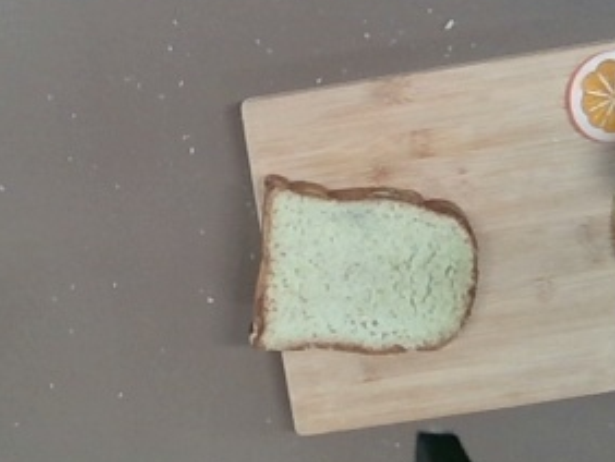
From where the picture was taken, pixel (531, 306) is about 0.59 metres away.
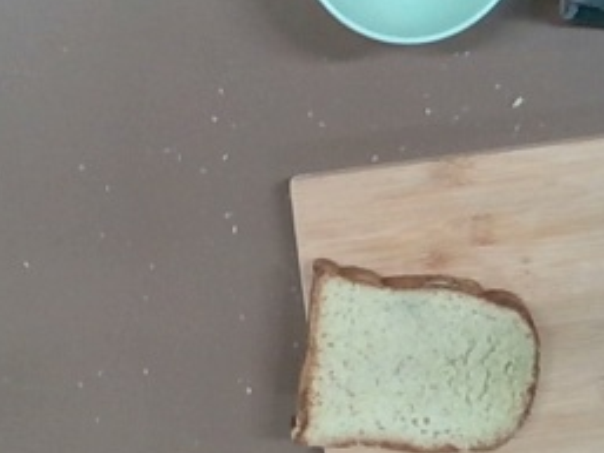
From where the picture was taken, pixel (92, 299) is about 0.57 metres away.
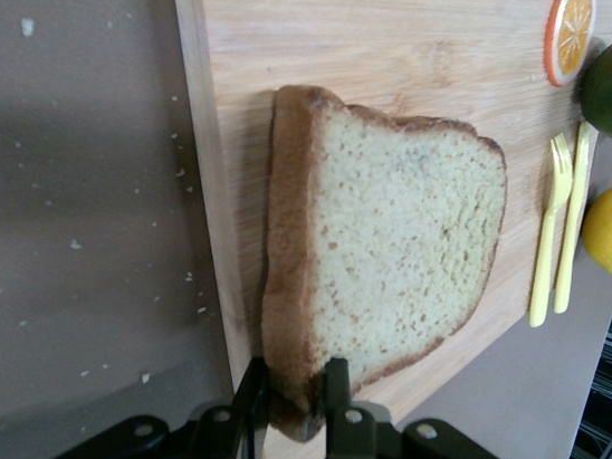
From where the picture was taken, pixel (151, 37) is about 0.12 metres away.
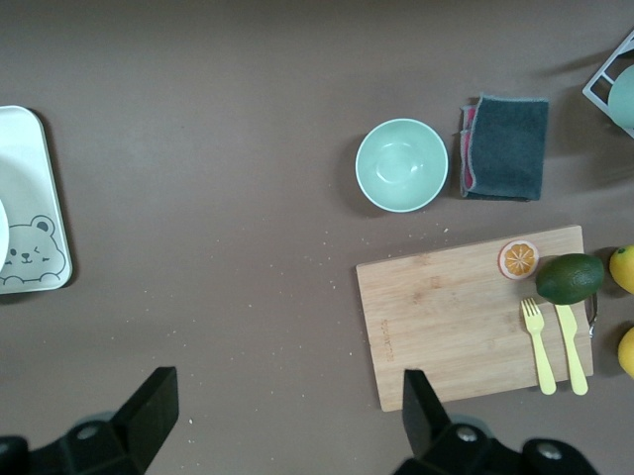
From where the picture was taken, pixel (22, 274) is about 0.58 metres away.
